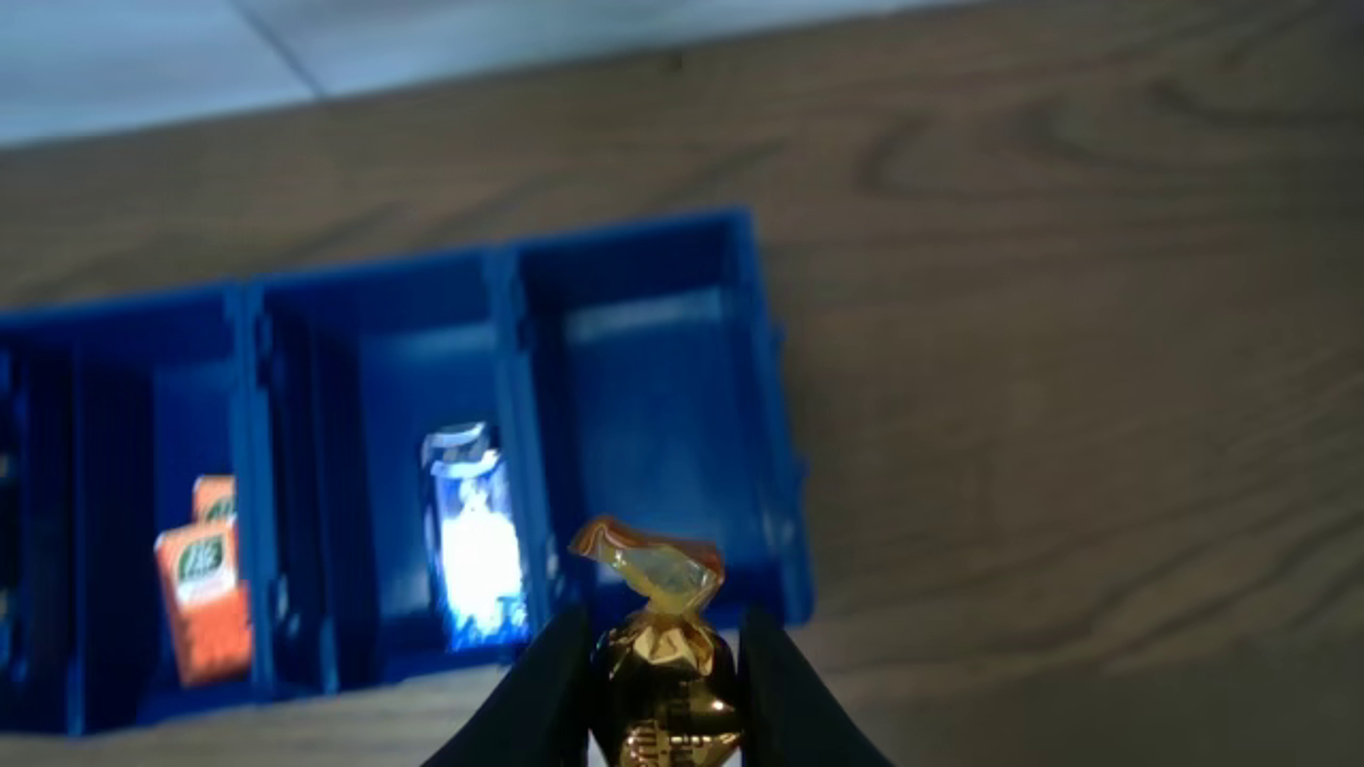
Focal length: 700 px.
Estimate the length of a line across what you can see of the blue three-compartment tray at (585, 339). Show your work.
Physical span ~ 16.8 cm
Edges: (352, 269), (411, 673)
Span in the image = sqrt((411 - 352)**2 + (673 - 269)**2) = 408 px
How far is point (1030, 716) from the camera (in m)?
0.322
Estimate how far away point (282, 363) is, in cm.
27.2
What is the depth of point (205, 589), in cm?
29.7
